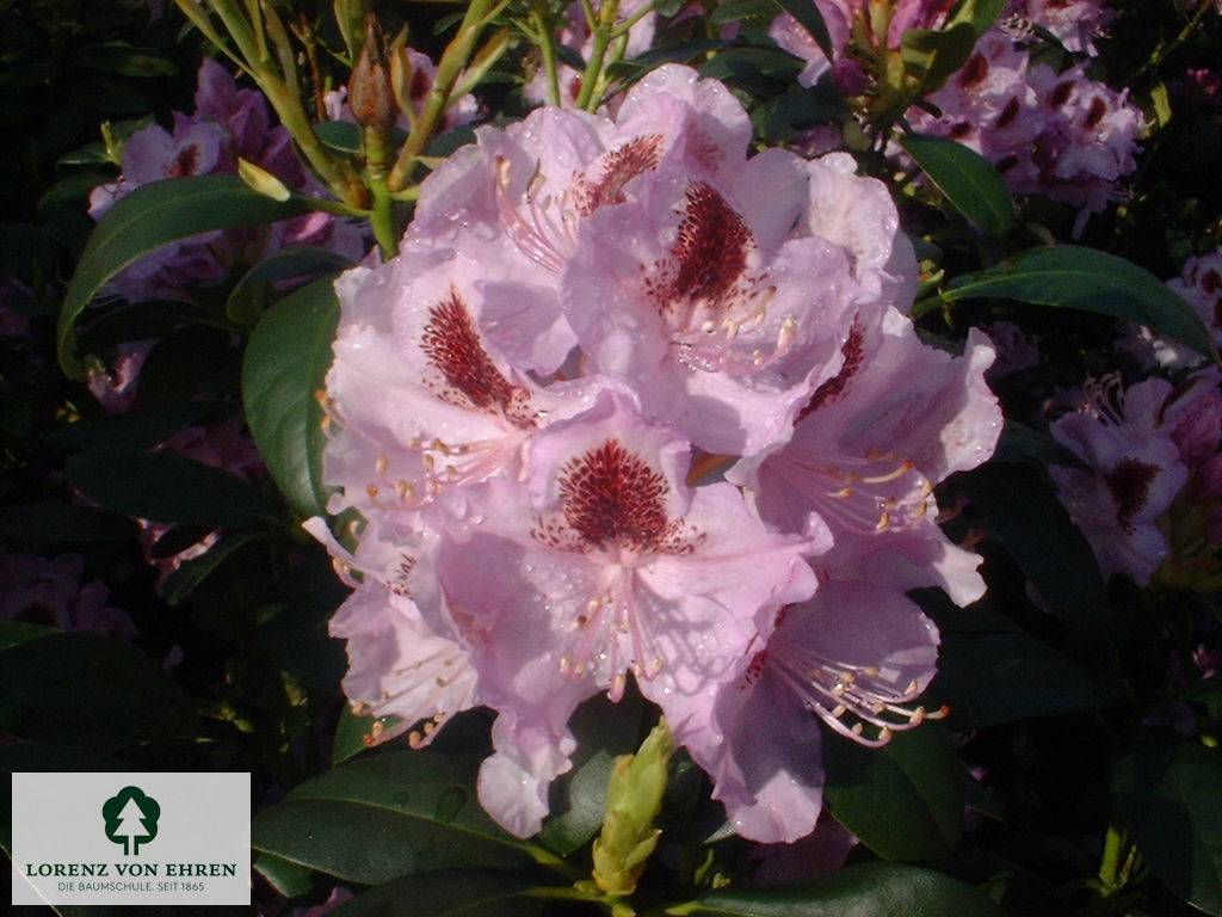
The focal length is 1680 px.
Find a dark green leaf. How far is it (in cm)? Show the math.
Location: (389, 819)
Opposite edges: (254, 822), (525, 844)
Span in pixels = sqrt((525 - 254)^2 + (844 - 822)^2) = 272 px
Physical span ≈ 6.0 cm
Depth = focal length * physical span / span in pixels = 1680 * 6.0 / 272 = 37.1 cm
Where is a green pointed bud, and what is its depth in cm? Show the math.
Location: (631, 814)
Opposite edges: (609, 896), (660, 720)
Span in pixels = sqrt((660 - 609)^2 + (896 - 720)^2) = 183 px
Physical span ≈ 3.6 cm
Depth = focal length * physical span / span in pixels = 1680 * 3.6 / 183 = 33.0 cm
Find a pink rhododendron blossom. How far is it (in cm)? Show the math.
Location: (627, 439)
Opposite edges: (640, 85), (750, 836)
Span in pixels = sqrt((750 - 640)^2 + (836 - 85)^2) = 759 px
Physical span ≈ 14.8 cm
Depth = focal length * physical span / span in pixels = 1680 * 14.8 / 759 = 32.8 cm
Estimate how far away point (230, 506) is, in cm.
48.4
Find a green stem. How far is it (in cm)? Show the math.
Location: (380, 190)
Opposite edges: (370, 125), (389, 259)
Span in pixels = sqrt((389 - 370)^2 + (259 - 125)^2) = 135 px
Physical span ≈ 3.0 cm
Depth = focal length * physical span / span in pixels = 1680 * 3.0 / 135 = 37.3 cm
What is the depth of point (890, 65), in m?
0.474
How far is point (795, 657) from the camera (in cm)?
34.4
